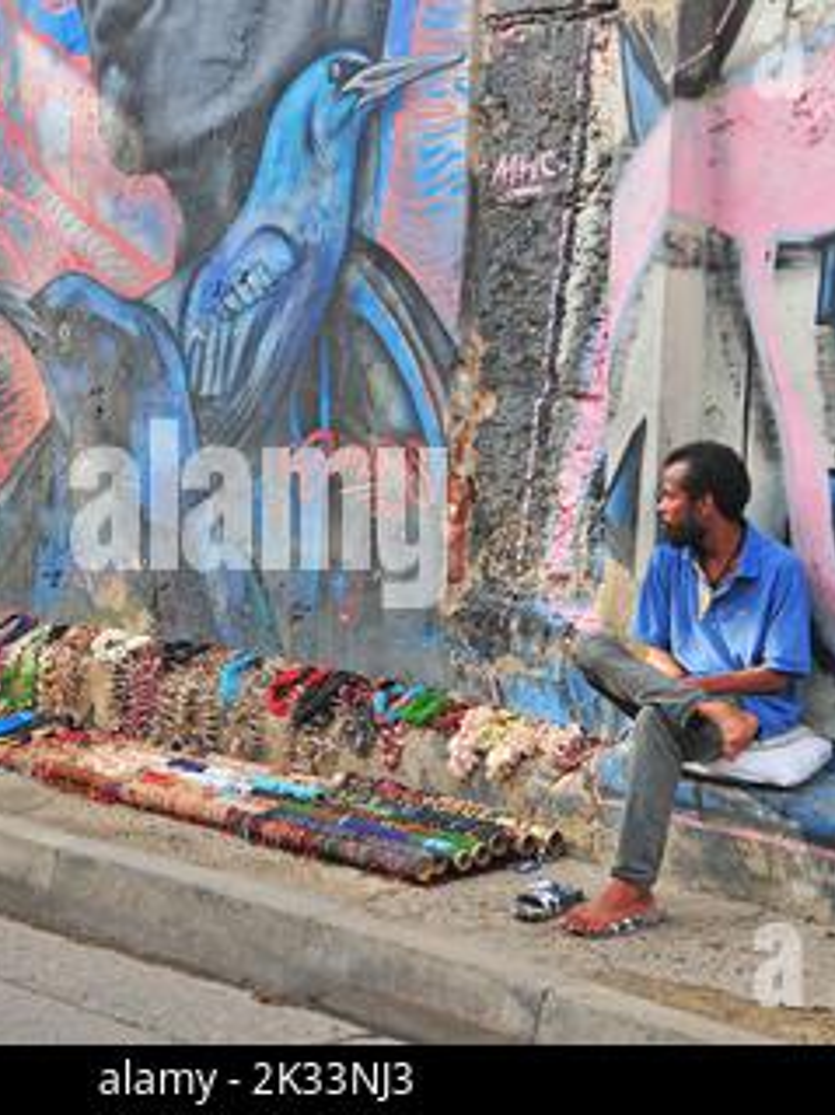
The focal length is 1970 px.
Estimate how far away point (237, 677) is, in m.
6.881
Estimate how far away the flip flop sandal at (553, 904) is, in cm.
525.8
